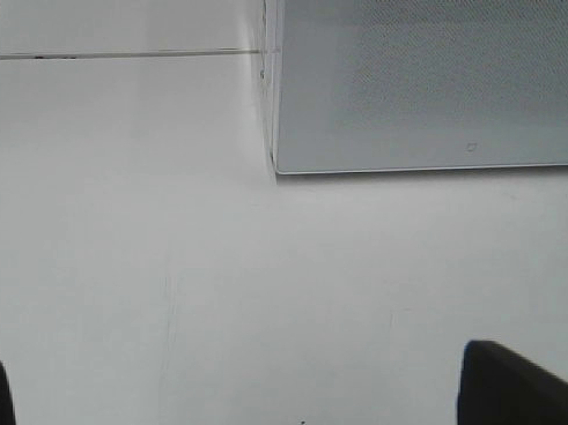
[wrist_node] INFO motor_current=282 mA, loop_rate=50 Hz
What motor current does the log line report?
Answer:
The log line reports a motor current of 282 mA.
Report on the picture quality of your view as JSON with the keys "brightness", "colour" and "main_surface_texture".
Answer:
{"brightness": "fairly bright", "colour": "muted, almost all greys", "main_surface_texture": "mostly plain, with few details"}
The point at pixel [450, 92] is the target. How far do I shift sideways and vertically to align (mm)? Roughly is fine.
Answer:
179 mm to the right; 27 mm up
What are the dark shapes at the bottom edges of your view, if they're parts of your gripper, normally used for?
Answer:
Gripping and holding objects
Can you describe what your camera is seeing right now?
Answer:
I see a mostly bare, pale grey-white surface filling the lower part of the view. At the upper right is a grey box-like object or panel with a fine mesh or dotted pattern, and a thin dark line runs across the upper left. Dark shapes, probably parts of my gripper, show at the bottom corners.
